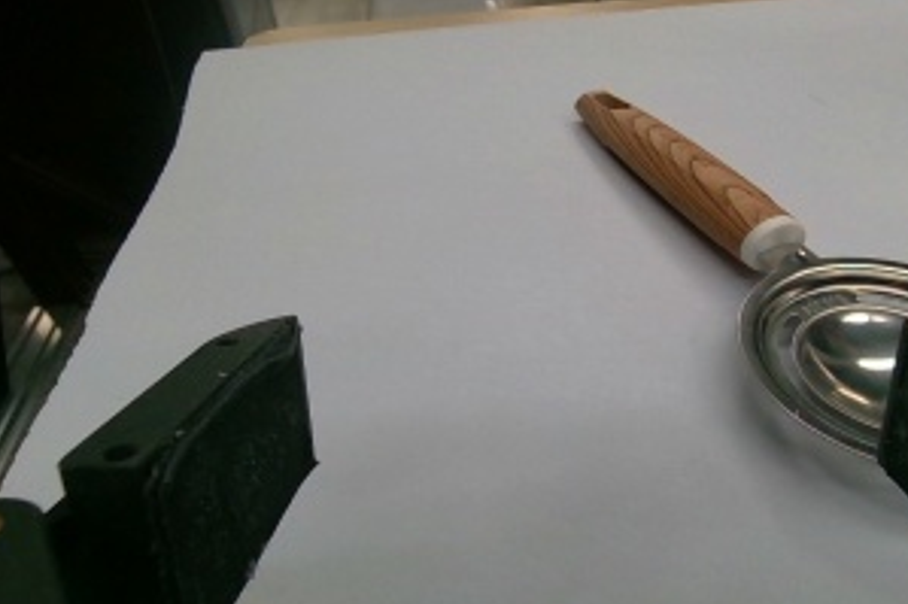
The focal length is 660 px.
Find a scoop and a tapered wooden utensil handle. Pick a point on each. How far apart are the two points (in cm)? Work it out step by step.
Scoop: pixel (830, 308), depth ≈ 16.7 cm
Tapered wooden utensil handle: pixel (727, 207), depth ≈ 19.4 cm
Offset across the image ≈ 3.6 cm
Depth offset = 19.4 - 16.7 = 2.7 cm
Distance = √(offset across the image² + depth offset²) = √(3.6² + 2.7²) = 4.5 cm
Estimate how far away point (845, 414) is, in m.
0.14
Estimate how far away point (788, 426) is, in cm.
15.8
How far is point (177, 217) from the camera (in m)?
0.23
